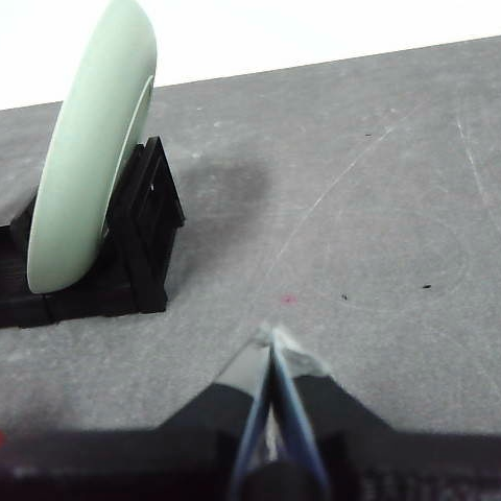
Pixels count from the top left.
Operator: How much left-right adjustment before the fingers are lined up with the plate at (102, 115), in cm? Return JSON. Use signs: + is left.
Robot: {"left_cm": 8.3}
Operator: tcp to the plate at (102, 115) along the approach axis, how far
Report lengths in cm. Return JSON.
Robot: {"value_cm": 12.6}
